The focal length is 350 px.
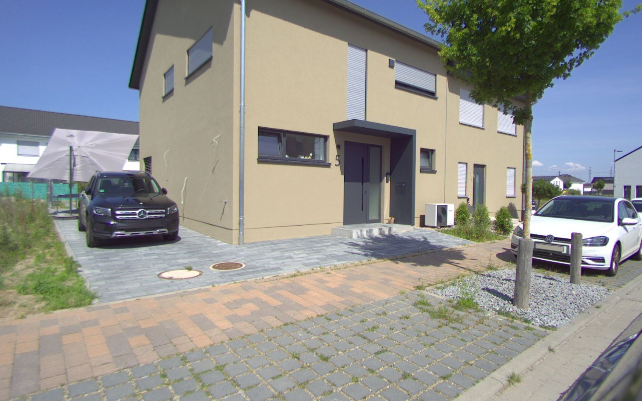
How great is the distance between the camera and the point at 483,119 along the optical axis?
14837mm

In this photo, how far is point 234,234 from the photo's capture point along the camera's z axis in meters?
8.10

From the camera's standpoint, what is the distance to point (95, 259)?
21.1ft

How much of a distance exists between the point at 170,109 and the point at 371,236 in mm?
8405

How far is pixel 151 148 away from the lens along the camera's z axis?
585 inches

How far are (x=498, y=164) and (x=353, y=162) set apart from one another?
28.6ft

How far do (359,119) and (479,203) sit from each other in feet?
20.3

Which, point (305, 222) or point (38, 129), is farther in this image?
point (38, 129)

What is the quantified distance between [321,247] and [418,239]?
298 cm

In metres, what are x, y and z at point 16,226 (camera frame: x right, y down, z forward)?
(-7.08, 0.59, 8.15)

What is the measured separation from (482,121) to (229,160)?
1131 centimetres

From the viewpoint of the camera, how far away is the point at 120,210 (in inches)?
285

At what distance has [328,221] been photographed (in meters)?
9.79

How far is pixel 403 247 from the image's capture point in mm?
8413

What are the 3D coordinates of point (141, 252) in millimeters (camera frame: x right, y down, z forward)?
(-3645, 1011, 7123)

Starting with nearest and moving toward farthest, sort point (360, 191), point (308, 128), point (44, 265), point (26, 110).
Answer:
point (44, 265) < point (308, 128) < point (360, 191) < point (26, 110)

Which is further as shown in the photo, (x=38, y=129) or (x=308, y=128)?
(x=38, y=129)

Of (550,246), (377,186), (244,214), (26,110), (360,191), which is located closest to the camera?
(550,246)

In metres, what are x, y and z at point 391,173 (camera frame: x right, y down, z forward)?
(2.31, -0.86, 11.30)

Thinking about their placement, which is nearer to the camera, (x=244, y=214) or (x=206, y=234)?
(x=244, y=214)

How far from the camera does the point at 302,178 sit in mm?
9175

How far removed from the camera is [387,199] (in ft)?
36.9

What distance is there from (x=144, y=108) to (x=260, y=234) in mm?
11151
